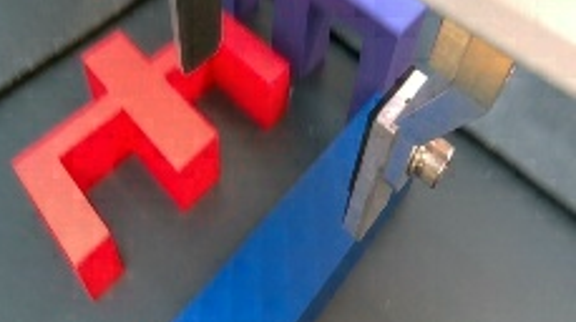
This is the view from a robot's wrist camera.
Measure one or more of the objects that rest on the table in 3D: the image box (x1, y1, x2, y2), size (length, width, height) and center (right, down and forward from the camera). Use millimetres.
- red plastic block: [13, 15, 289, 299]; [154, 101, 30]; [-87, -13, 245] mm

